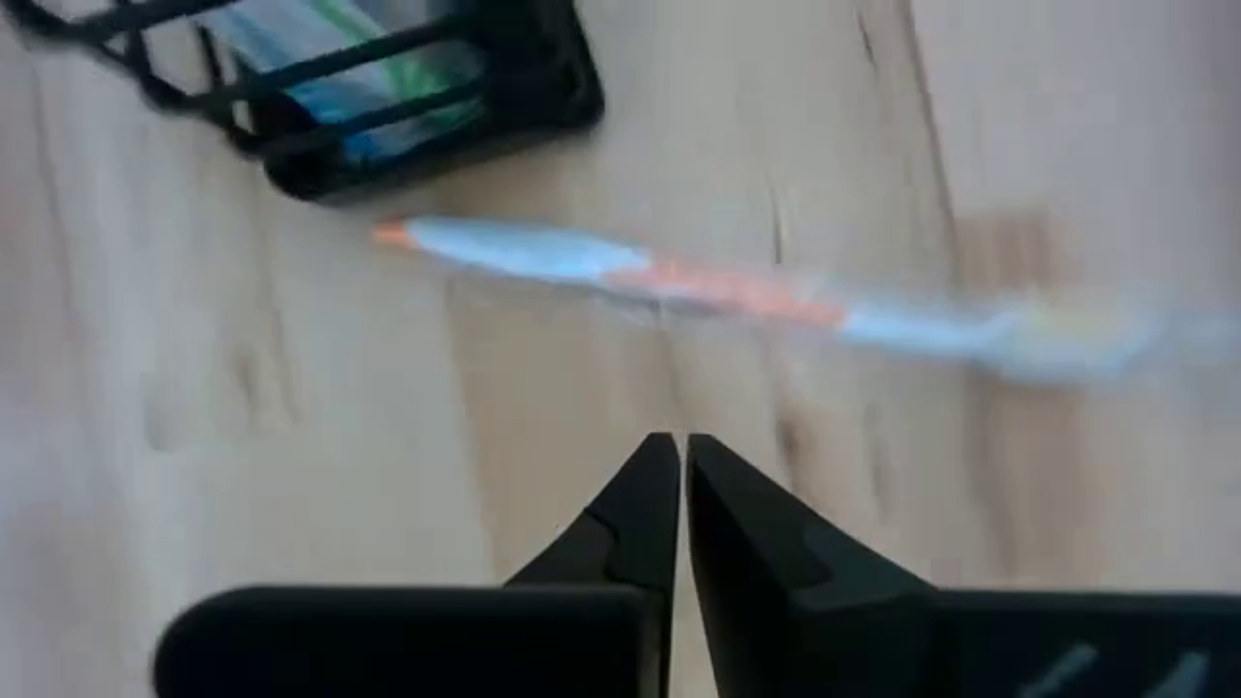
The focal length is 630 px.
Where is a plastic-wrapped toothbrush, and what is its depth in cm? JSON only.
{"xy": [1044, 342], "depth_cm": 15.4}
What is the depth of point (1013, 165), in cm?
15.6
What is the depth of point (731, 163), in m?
0.16
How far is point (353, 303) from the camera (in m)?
0.16
